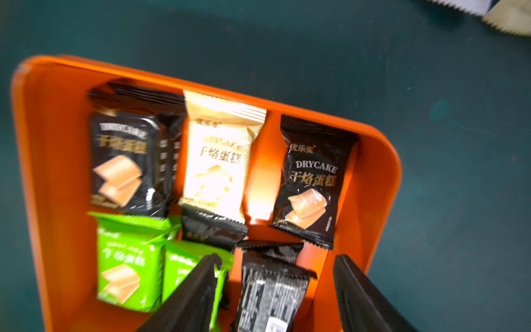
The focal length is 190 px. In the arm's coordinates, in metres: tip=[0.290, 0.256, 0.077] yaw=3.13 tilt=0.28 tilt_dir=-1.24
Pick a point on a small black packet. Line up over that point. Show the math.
Small black packet: pixel (281, 250)
Spot straight below the gripper: (274, 222)
Gap right in the picture ≈ 0.005 m
Gap up in the picture ≈ -0.022 m
Picture right, in the arm's axes = (cos(yaw), sin(yaw)) = (cos(3.13), sin(3.13)) = (-1.000, 0.012)
Picture up, in the arm's axes = (-sin(yaw), cos(yaw)) = (-0.012, -1.000)
Move = gap right × picture right + gap up × picture up = 0.005 × (-1.000, 0.012) + (-0.022) × (-0.012, -1.000) = (-0.005, 0.022) m
Target = tip + move = (0.290, 0.256) + (-0.005, 0.022) = (0.285, 0.278) m
Length of the move = √((-0.005)² + 0.022²) = 0.023 m
Lined up before the move (within 0.02 m)? 0.023 ≥ 0.02, so no
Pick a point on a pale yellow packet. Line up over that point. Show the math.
Pale yellow packet: pixel (225, 122)
Spot straight below the gripper: (274, 222)
Gap right in the picture ≈ -0.036 m
Gap up in the picture ≈ 0.069 m
Picture right, in the arm's axes = (cos(yaw), sin(yaw)) = (cos(3.13), sin(3.13)) = (-1.000, 0.012)
Picture up, in the arm's axes = (-sin(yaw), cos(yaw)) = (-0.012, -1.000)
Move = gap right × picture right + gap up × picture up = -0.036 × (-1.000, 0.012) + 0.069 × (-0.012, -1.000) = (0.035, -0.069) m
Target = tip + move = (0.290, 0.256) + (0.035, -0.069) = (0.325, 0.187) m
Length of the move = √(0.035² + (-0.069)²) = 0.077 m
Lined up before the move (within 0.02 m)? 0.077 ≥ 0.02, so no
